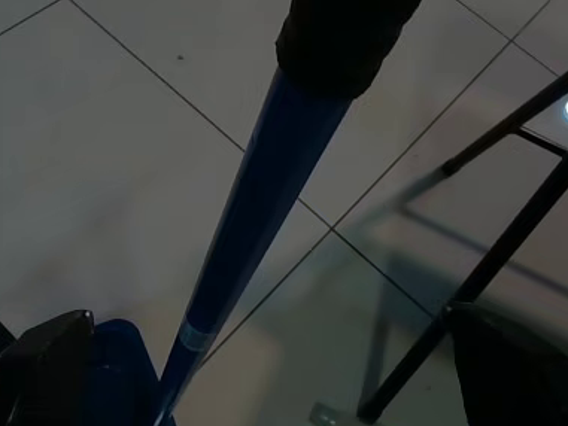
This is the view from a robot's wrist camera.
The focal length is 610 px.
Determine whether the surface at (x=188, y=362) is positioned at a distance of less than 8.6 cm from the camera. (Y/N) N
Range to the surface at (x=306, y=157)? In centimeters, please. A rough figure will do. 8 cm
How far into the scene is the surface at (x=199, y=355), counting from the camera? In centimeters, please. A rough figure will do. 15 cm
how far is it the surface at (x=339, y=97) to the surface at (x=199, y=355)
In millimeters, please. 99 mm
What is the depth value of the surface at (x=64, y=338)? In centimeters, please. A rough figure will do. 9 cm
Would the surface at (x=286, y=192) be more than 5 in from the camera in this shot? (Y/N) N
